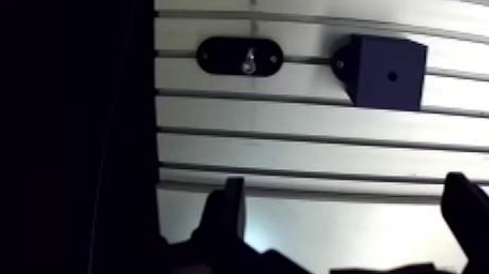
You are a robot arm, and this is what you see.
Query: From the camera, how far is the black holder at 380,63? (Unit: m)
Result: It's about 0.42 metres away.
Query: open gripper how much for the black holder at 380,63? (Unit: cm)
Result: 8 centimetres wide.
